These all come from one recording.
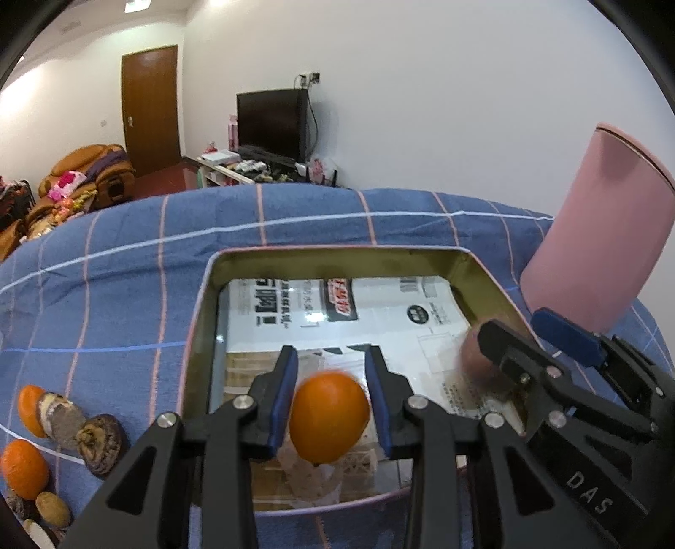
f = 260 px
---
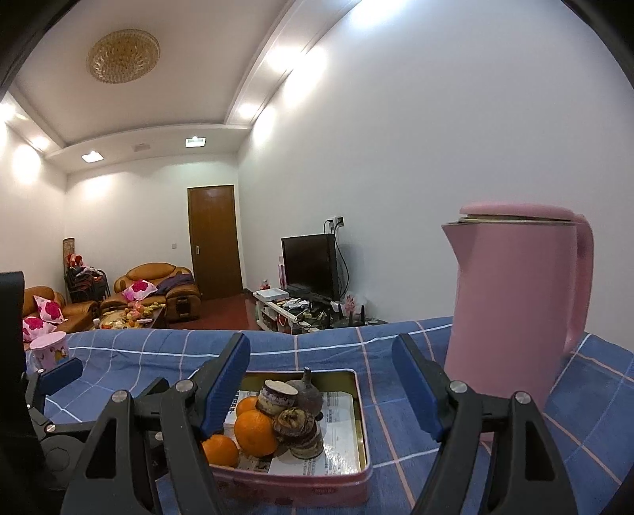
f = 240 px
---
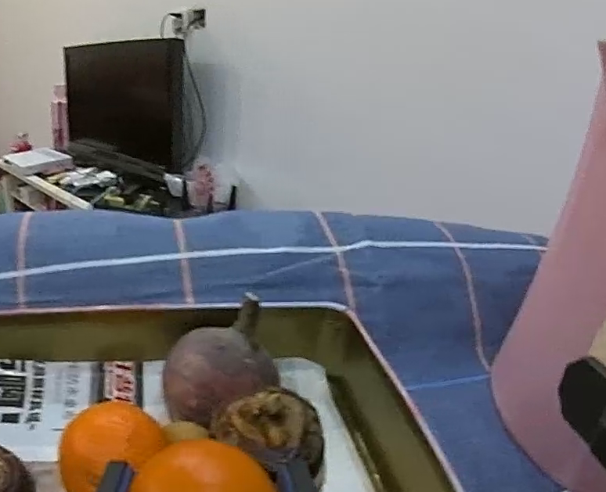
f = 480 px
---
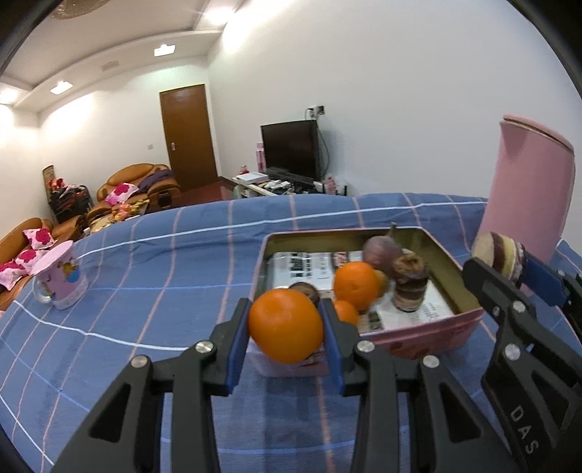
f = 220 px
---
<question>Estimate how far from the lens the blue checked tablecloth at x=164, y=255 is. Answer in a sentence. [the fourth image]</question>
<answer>From the lens, the blue checked tablecloth at x=164, y=255 is about 30.0 cm away.</answer>
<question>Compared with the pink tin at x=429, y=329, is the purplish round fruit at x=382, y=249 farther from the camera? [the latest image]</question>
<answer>Yes.</answer>
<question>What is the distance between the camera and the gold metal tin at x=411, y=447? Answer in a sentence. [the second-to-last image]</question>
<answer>The estimated depth of the gold metal tin at x=411, y=447 from the camera is 16.4 cm.</answer>
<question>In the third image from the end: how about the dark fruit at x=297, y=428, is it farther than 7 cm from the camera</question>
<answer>Yes.</answer>
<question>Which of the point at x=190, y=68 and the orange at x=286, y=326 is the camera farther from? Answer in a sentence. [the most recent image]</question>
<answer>Seen from the camera, of the point at x=190, y=68 and the orange at x=286, y=326 the further one is the point at x=190, y=68.</answer>
